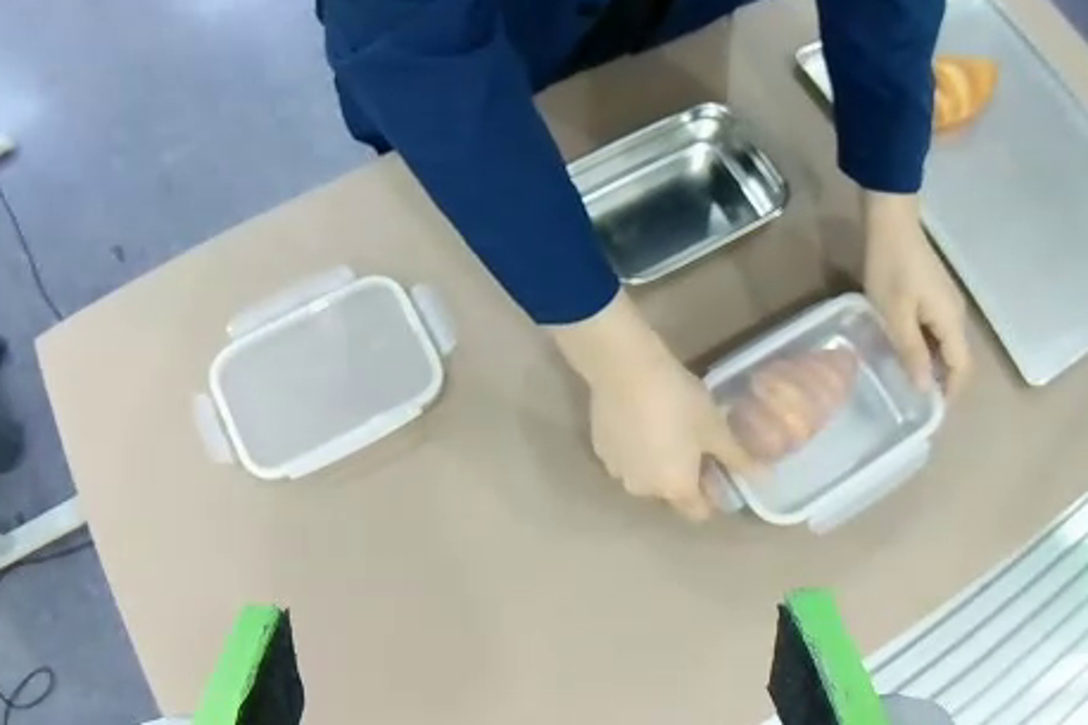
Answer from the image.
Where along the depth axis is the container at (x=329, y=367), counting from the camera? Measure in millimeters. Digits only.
717
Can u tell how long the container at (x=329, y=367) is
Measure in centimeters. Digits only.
23.4
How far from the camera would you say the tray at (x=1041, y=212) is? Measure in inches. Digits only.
30.2
